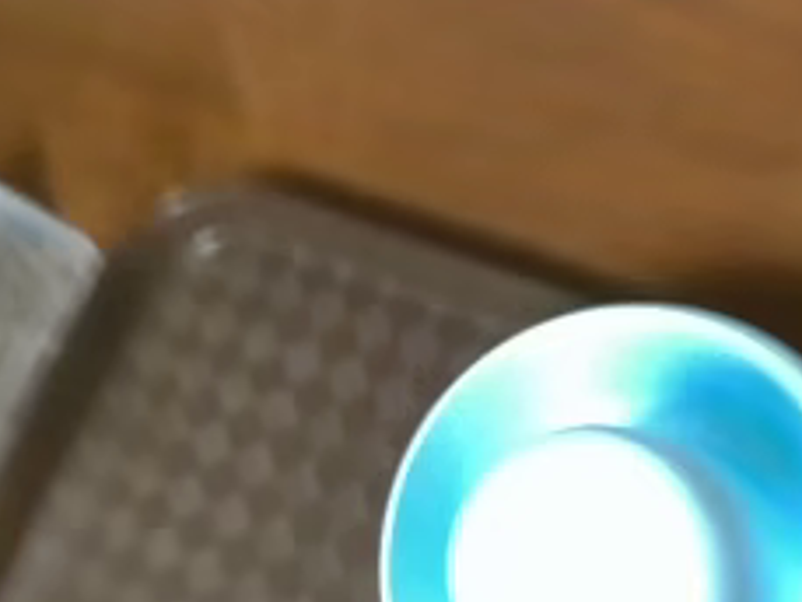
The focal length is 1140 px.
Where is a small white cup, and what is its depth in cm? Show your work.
Location: (600, 565)
Endpoints: (449, 576), (742, 587)
Span in the image = sqrt((742 - 449)^2 + (587 - 576)^2) = 293 px
Real span: about 6.1 cm
Depth = focal length * real span / span in the image = 1140 * 6.1 / 293 = 23.7 cm
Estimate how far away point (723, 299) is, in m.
0.324
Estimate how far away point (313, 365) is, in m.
0.357
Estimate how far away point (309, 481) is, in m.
0.345
